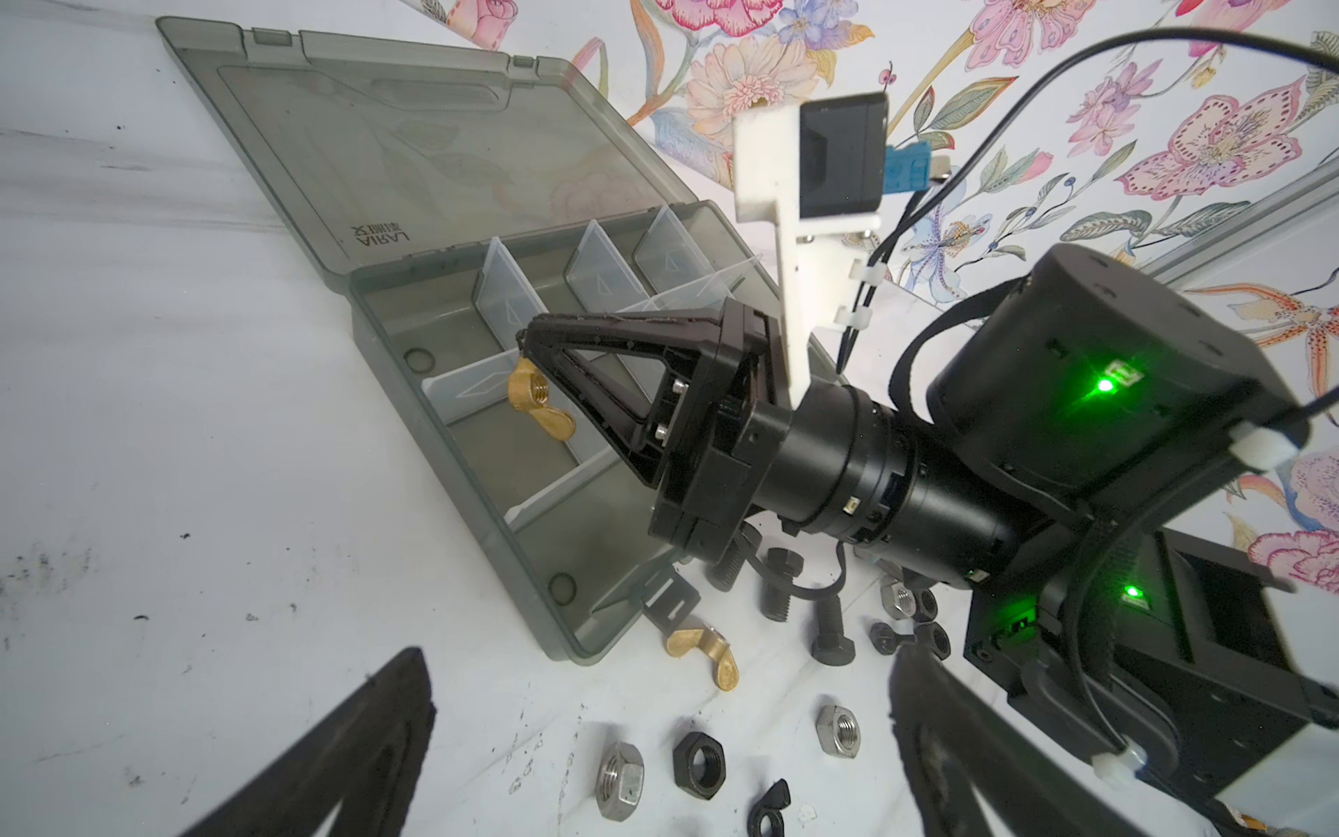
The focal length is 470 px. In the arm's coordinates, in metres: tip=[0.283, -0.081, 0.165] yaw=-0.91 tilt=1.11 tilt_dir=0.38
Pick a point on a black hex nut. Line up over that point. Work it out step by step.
Black hex nut: pixel (699, 764)
Going straight down, the gripper lands at: (484, 709)
Error right in the image ≈ 0.112 m
Error up in the image ≈ -0.022 m
Image right, in the arm's axes = (cos(yaw), sin(yaw)) = (cos(-0.91), sin(-0.91)) = (0.614, -0.790)
Image up, in the arm's axes = (-sin(yaw), cos(yaw)) = (0.790, 0.614)
Move = error right × image right + error up × image up = 0.112 × (0.614, -0.790) + (-0.022) × (0.790, 0.614) = (0.051, -0.102) m
Target = tip + move = (0.283, -0.081) + (0.051, -0.102) = (0.334, -0.183) m
Length of the move = √(0.051² + (-0.102)²) = 0.114 m
Lined up before the move (within 0.02 m)? 0.114 ≥ 0.02, so no
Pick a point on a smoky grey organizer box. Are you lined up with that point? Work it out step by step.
Smoky grey organizer box: pixel (457, 471)
Going straight down, the gripper lands at: (484, 709)
Error right in the image ≈ -0.037 m
Error up in the image ≈ 0.082 m
Image right, in the arm's axes = (cos(yaw), sin(yaw)) = (cos(-0.91), sin(-0.91)) = (0.614, -0.790)
Image up, in the arm's axes = (-sin(yaw), cos(yaw)) = (0.790, 0.614)
Move = error right × image right + error up × image up = -0.037 × (0.614, -0.790) + 0.082 × (0.790, 0.614) = (0.042, 0.080) m
Target = tip + move = (0.283, -0.081) + (0.042, 0.080) = (0.325, -0.001) m
Length of the move = √(0.042² + 0.080²) = 0.090 m
Lined up (within 0.02 m)? 0.090 ≥ 0.02, so no
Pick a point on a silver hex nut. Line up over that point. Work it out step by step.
Silver hex nut: pixel (621, 783)
Going straight down, the gripper lands at: (484, 709)
Error right in the image ≈ 0.057 m
Error up in the image ≈ -0.026 m
Image right, in the arm's axes = (cos(yaw), sin(yaw)) = (cos(-0.91), sin(-0.91)) = (0.614, -0.790)
Image up, in the arm's axes = (-sin(yaw), cos(yaw)) = (0.790, 0.614)
Move = error right × image right + error up × image up = 0.057 × (0.614, -0.790) + (-0.026) × (0.790, 0.614) = (0.014, -0.061) m
Target = tip + move = (0.283, -0.081) + (0.014, -0.061) = (0.297, -0.142) m
Length of the move = √(0.014² + (-0.061)²) = 0.063 m
Lined up before the move (within 0.02 m)? 0.063 ≥ 0.02, so no
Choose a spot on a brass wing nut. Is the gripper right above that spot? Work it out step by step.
Brass wing nut: pixel (539, 402)
Going straight down, the gripper lands at: (484, 709)
Error right in the image ≈ -0.013 m, ignoring height (the point only appears right of the landing spot because of the viewpoint)
Error up in the image ≈ 0.109 m
Image right, in the arm's axes = (cos(yaw), sin(yaw)) = (cos(-0.91), sin(-0.91)) = (0.614, -0.790)
Image up, in the arm's axes = (-sin(yaw), cos(yaw)) = (0.790, 0.614)
Move = error right × image right + error up × image up = -0.013 × (0.614, -0.790) + 0.109 × (0.790, 0.614) = (0.078, 0.077) m
Target = tip + move = (0.283, -0.081) + (0.078, 0.077) = (0.361, -0.004) m
Length of the move = √(0.078² + 0.077²) = 0.110 m
Lined up (within 0.02 m)? 0.110 ≥ 0.02, so no
